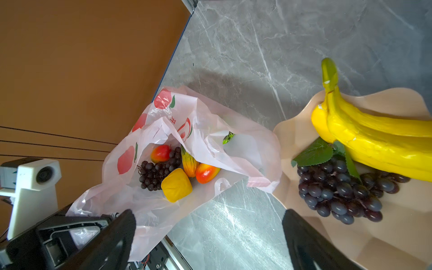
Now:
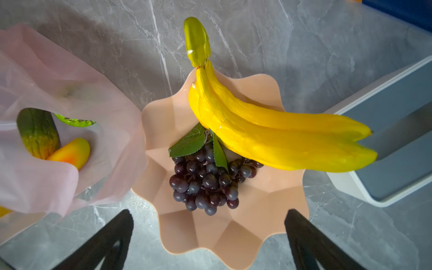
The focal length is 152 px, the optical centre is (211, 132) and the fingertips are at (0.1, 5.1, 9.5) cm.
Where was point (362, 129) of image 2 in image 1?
out of view
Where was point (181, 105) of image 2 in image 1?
[302, 124]
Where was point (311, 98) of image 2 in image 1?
out of view
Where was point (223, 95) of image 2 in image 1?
[351, 111]
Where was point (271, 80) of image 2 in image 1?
[410, 93]
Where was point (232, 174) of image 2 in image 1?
[367, 187]
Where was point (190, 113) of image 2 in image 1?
[311, 129]
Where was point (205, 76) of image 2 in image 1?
[334, 97]
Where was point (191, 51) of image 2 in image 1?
[328, 81]
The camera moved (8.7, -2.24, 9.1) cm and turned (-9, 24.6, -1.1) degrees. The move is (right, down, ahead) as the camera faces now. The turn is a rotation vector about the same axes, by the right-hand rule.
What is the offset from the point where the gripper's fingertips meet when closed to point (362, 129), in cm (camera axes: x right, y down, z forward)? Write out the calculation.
In image 1: out of view, so can't triangulate
Depth by eye ≈ 14.7 cm
Right of the camera = (x - centre x) · depth / focal length = (362 - 211) · 14.7 / 152 = 14.6 cm
Down from the camera = (y - centre y) · depth / focal length = (129 - 132) · 14.7 / 152 = -0.3 cm
Offset = (right, down, depth) - fingertips = (14.6, -0.3, 14.7) - (0.1, 5.1, 9.5) = (14.5, -5.4, 5.2) cm
If I closed now, would that point be between the fingertips? no
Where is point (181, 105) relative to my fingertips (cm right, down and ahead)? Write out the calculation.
In image 1: (302, 124)
Lens distortion: small
Corrected for the turn = (302, 124) rotated by (9, -24.6, 1.1) degrees = (229, 103)
Disparity in x = 229 - 181 = 48 px
Pixels from centre = 229 - 211 = 18 px
Depth = (focal length · move right - pixels from centre · move ahead) / disparity = (152 · 8.7 - 18 · 9.1) / 48 = (1322.4 - 163.8) / 48 = 1158.6 / 48 = 24.1 cm
Right of the camera ≈ -4.8 cm
Down from the camera ≈ -3.9 cm
Offset = (right, down, depth) - fingertips = (-4.8, -3.9, 24.1) - (0.1, 5.1, 9.5) = (-4.9, -9.0, 14.6) cm
If I closed now, would that point be between the fingertips? no
